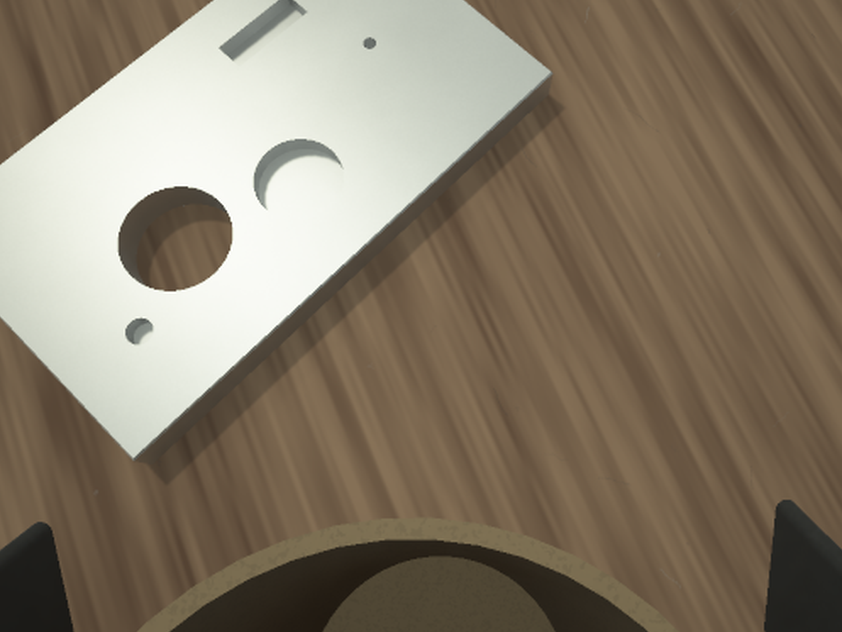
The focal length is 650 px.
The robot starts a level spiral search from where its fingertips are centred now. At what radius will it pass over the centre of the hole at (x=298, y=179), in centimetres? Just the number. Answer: 11
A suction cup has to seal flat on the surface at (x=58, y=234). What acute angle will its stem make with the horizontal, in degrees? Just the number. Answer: 90
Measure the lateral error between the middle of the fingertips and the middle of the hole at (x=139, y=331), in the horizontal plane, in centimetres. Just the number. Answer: 10
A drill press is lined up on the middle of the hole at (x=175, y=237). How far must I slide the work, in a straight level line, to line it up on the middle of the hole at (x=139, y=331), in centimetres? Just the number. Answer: 3
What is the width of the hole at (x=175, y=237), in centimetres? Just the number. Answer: 3
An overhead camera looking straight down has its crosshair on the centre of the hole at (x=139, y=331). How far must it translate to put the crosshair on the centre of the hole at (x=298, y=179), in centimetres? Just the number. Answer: 6
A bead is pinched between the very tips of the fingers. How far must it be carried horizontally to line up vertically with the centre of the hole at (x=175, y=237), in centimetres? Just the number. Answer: 11
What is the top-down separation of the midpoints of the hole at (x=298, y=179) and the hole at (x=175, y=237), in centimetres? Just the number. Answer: 4
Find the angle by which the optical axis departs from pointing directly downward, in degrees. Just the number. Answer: 18
